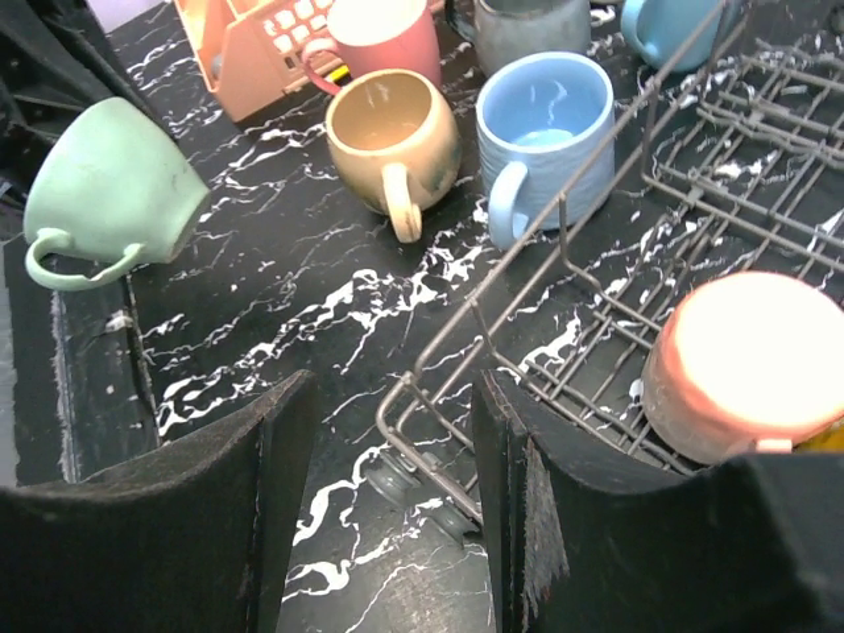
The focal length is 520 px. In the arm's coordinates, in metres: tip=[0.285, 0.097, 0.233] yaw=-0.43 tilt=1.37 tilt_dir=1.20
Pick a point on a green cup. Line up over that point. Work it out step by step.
Green cup: pixel (119, 198)
Going straight down, the gripper lands at: (483, 497)
Gap right in the picture ≈ -0.149 m
Gap up in the picture ≈ 0.118 m
Picture right, in the arm's axes = (cos(yaw), sin(yaw)) = (cos(-0.43), sin(-0.43)) = (0.909, -0.417)
Picture up, in the arm's axes = (-sin(yaw), cos(yaw)) = (0.417, 0.909)
Move = gap right × picture right + gap up × picture up = -0.149 × (0.909, -0.417) + 0.118 × (0.417, 0.909) = (-0.086, 0.169) m
Goal = tip + move = (0.285, 0.097) + (-0.086, 0.169) = (0.199, 0.266) m
Distance to move = √((-0.086)² + 0.169²) = 0.190 m
Lined up before the move (within 0.02 m)? 0.190 ≥ 0.02, so no
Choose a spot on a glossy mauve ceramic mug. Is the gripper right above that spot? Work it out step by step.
Glossy mauve ceramic mug: pixel (373, 33)
Going straight down, the gripper lands at: (483, 497)
Gap right in the picture ≈ -0.050 m
Gap up in the picture ≈ 0.326 m
Picture right, in the arm's axes = (cos(yaw), sin(yaw)) = (cos(-0.43), sin(-0.43)) = (0.909, -0.417)
Picture up, in the arm's axes = (-sin(yaw), cos(yaw)) = (0.417, 0.909)
Move = gap right × picture right + gap up × picture up = -0.050 × (0.909, -0.417) + 0.326 × (0.417, 0.909) = (0.090, 0.317) m
Goal = tip + move = (0.285, 0.097) + (0.090, 0.317) = (0.375, 0.414) m
Distance to move = √(0.090² + 0.317²) = 0.330 m
Lined up (within 0.02 m)? 0.330 ≥ 0.02, so no
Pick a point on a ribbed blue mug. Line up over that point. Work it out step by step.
Ribbed blue mug: pixel (543, 111)
Going straight down, the gripper lands at: (483, 497)
Gap right in the picture ≈ 0.070 m
Gap up in the picture ≈ 0.269 m
Picture right, in the arm's axes = (cos(yaw), sin(yaw)) = (cos(-0.43), sin(-0.43)) = (0.909, -0.417)
Picture up, in the arm's axes = (-sin(yaw), cos(yaw)) = (0.417, 0.909)
Move = gap right × picture right + gap up × picture up = 0.070 × (0.909, -0.417) + 0.269 × (0.417, 0.909) = (0.176, 0.215) m
Goal = tip + move = (0.285, 0.097) + (0.176, 0.215) = (0.461, 0.312) m
Distance to move = √(0.176² + 0.215²) = 0.278 m
Lined up before the move (within 0.02 m)? 0.278 ≥ 0.02, so no
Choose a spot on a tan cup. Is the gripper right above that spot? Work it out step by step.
Tan cup: pixel (379, 165)
Going straight down, the gripper lands at: (483, 497)
Gap right in the picture ≈ -0.050 m
Gap up in the picture ≈ 0.215 m
Picture right, in the arm's axes = (cos(yaw), sin(yaw)) = (cos(-0.43), sin(-0.43)) = (0.909, -0.417)
Picture up, in the arm's axes = (-sin(yaw), cos(yaw)) = (0.417, 0.909)
Move = gap right × picture right + gap up × picture up = -0.050 × (0.909, -0.417) + 0.215 × (0.417, 0.909) = (0.044, 0.216) m
Goal = tip + move = (0.285, 0.097) + (0.044, 0.216) = (0.329, 0.313) m
Distance to move = √(0.044² + 0.216²) = 0.220 m
Lined up (within 0.02 m)? 0.220 ≥ 0.02, so no
